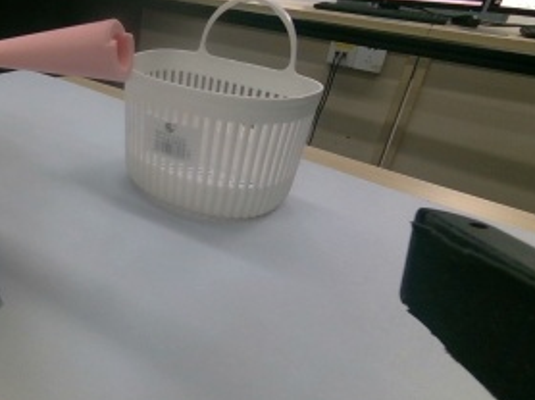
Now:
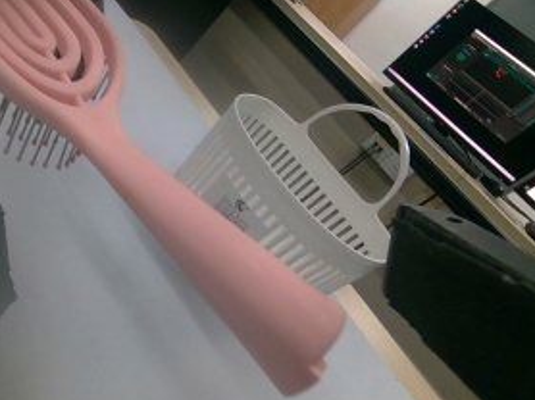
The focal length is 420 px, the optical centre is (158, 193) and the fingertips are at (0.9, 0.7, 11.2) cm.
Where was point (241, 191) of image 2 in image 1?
[163, 116]
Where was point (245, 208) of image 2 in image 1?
[174, 127]
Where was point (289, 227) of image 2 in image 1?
[213, 116]
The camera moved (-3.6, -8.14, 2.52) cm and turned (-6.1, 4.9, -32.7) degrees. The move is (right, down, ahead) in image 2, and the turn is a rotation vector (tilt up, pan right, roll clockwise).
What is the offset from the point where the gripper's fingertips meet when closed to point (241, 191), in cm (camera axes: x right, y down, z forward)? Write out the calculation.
Same point in image 1: (163, 116)
Lens distortion: small
Without the rotation = (163, 116) rotated by (6.1, -4.9, 32.7) degrees = (183, 77)
Shift in y = 77 - 191 = -114 px
Pixels from centre = 77 - 193 = -116 px
Depth = (focal length * move down - pixels from centre * move ahead) / shift = (420 * (-8.14) - (-116) * 2.52) / (-114) = (-3418.8 - (-292.32)) / (-114) = -3126.48 / (-114) = 27.4 cm
Right of the camera = (x - centre x) * depth / focal length = (241 - 158) * 27.4 / 420 = 5.4 cm
Down from the camera = (y - centre y) * depth / focal length = (191 - 193) * 27.4 / 420 = -0.1 cm
Offset = (right, down, depth) - fingertips = (5.4, -0.1, 27.4) - (0.9, 0.7, 11.2) = (4.5, -0.8, 16.2) cm
Between the fingers? no
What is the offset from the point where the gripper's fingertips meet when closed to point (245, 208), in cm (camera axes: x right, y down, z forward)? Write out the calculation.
Same point in image 1: (174, 127)
Lens distortion: small
Without the rotation = (174, 127) rotated by (6.1, -4.9, 32.7) degrees = (186, 93)
Shift in y = 93 - 208 = -115 px
Pixels from centre = 93 - 193 = -100 px
Depth = (focal length * move down - pixels from centre * move ahead) / shift = (420 * (-8.14) - (-100) * 2.52) / (-115) = (-3418.8 - (-252)) / (-115) = -3166.8 / (-115) = 27.5 cm
Right of the camera = (x - centre x) * depth / focal length = (245 - 158) * 27.5 / 420 = 5.7 cm
Down from the camera = (y - centre y) * depth / focal length = (208 - 193) * 27.5 / 420 = 1.0 cm
Offset = (right, down, depth) - fingertips = (5.7, 1.0, 27.5) - (0.9, 0.7, 11.2) = (4.8, 0.3, 16.3) cm
Between the fingers? no
